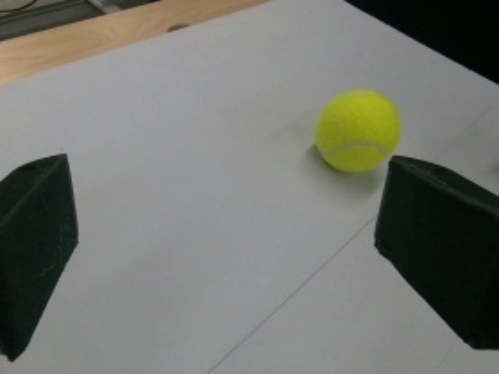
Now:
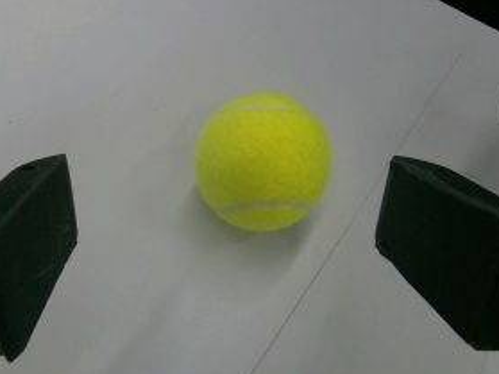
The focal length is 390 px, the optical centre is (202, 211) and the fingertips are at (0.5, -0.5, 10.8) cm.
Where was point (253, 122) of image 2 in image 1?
[358, 98]
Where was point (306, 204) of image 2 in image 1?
[384, 151]
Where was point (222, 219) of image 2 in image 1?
[326, 161]
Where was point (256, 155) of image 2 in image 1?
[359, 114]
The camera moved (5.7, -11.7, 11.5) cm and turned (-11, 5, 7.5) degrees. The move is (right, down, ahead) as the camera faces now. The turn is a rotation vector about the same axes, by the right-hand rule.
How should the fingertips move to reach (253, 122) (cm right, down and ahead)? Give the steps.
Same point in image 1: (358, 98)
Lens distortion: small
Without the rotation = (358, 98) rotated by (11, -5, -7.5) degrees = (309, -3)
Disparity in y = -3 - 122 = -125 px
Pixels from centre = -3 - 211 = -214 px
Depth = (focal length * move down - pixels from centre * move ahead) / disparity = (390 * (-11.7) - (-214) * 11.5) / (-125) = (-4563 - (-2461)) / (-125) = -2102 / (-125) = 16.8 cm
Right of the camera = (x - centre x) * depth / focal length = (253 - 202) * 16.8 / 390 = 2.2 cm
Down from the camera = (y - centre y) * depth / focal length = (122 - 211) * 16.8 / 390 = -3.8 cm
From the fingertips = (right, down, depth) - fingertips = (2.2, -3.8, 16.8) - (0.5, -0.5, 10.8) = (1.7, -3.3, 6.0) cm
Between the fingers? no
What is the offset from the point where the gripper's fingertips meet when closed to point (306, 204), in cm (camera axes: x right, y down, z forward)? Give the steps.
Same point in image 1: (384, 151)
Lens distortion: small
Without the rotation = (384, 151) rotated by (11, -5, -7.5) degrees = (338, 53)
Disparity in y = 53 - 204 = -151 px
Pixels from centre = 53 - 211 = -158 px
Depth = (focal length * move down - pixels from centre * move ahead) / disparity = (390 * (-11.7) - (-158) * 11.5) / (-151) = (-4563 - (-1817)) / (-151) = -2746 / (-151) = 18.2 cm
Right of the camera = (x - centre x) * depth / focal length = (306 - 202) * 18.2 / 390 = 4.9 cm
Down from the camera = (y - centre y) * depth / focal length = (204 - 211) * 18.2 / 390 = -0.3 cm
From the fingertips = (right, down, depth) - fingertips = (4.9, -0.3, 18.2) - (0.5, -0.5, 10.8) = (4.4, 0.2, 7.4) cm
Between the fingers? no
